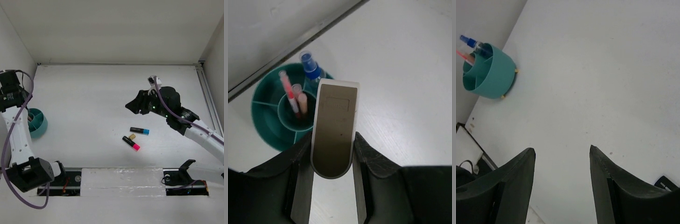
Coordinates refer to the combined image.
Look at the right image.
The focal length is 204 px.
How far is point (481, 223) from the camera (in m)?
0.06
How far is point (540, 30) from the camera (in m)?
0.60
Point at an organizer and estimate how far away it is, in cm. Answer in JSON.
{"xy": [491, 72], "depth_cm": 52.9}
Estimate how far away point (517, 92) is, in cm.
59.3
